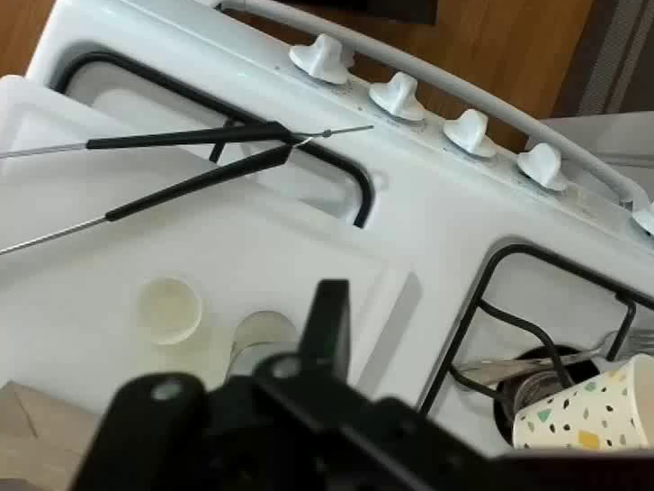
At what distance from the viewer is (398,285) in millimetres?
486

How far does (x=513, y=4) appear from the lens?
1425mm

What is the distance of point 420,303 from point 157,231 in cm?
20.3

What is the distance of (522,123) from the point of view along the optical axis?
64.7 cm

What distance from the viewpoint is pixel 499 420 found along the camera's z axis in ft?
1.771

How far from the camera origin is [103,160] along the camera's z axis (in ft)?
1.464

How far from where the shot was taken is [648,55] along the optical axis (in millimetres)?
1361

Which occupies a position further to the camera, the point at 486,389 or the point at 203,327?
the point at 486,389

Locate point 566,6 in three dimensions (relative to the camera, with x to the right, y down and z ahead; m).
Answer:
(0.538, -0.538, 1.430)

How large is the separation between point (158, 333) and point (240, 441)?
35.7 centimetres

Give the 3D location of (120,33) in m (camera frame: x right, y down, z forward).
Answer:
(-0.141, -0.147, 0.474)

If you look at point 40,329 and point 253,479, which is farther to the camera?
point 40,329

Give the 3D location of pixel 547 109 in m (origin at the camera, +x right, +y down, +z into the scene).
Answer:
(0.505, -0.312, 1.463)

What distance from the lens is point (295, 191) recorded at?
19.72 inches

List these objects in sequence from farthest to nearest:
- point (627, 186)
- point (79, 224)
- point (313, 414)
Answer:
point (627, 186)
point (79, 224)
point (313, 414)

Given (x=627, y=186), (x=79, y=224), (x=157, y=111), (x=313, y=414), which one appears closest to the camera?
(x=313, y=414)

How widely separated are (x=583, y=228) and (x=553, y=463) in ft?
1.544

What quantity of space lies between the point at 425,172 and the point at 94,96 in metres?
0.245

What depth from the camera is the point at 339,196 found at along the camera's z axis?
0.506 metres

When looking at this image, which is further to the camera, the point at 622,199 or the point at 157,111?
the point at 622,199

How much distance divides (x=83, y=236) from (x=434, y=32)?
3.770 feet

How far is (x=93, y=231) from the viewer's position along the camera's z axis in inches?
17.78

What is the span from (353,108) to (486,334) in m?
0.213
